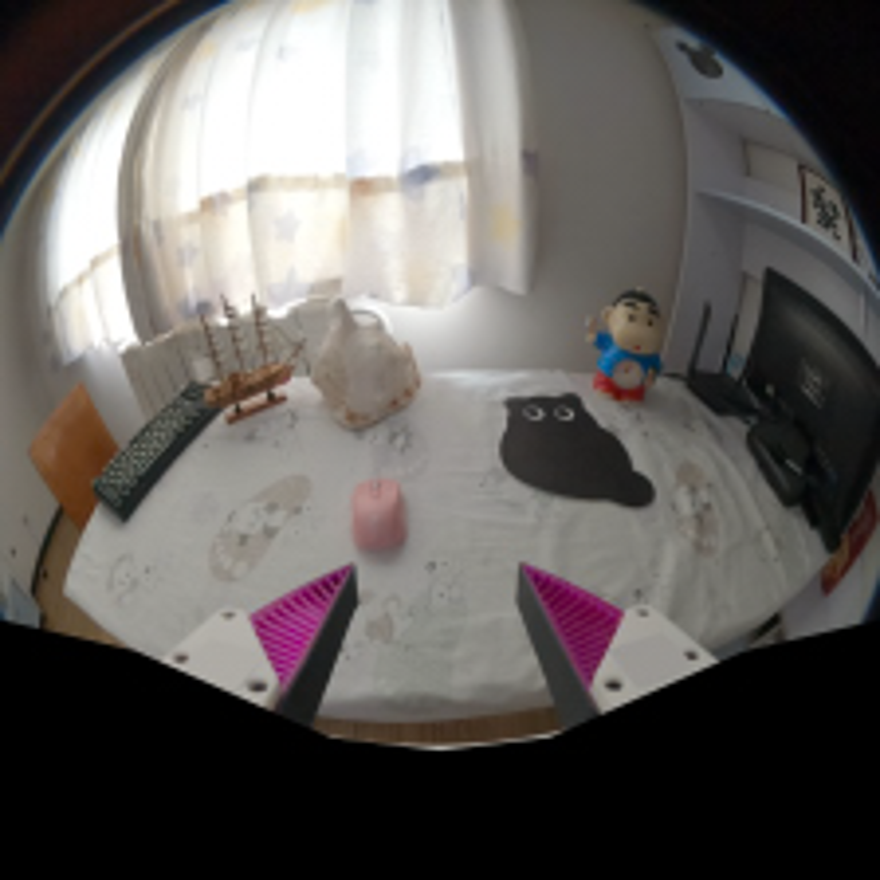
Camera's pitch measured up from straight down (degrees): 50
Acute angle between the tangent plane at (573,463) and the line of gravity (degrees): 90
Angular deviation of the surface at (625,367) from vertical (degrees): 1
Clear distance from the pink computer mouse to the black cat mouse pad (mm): 163
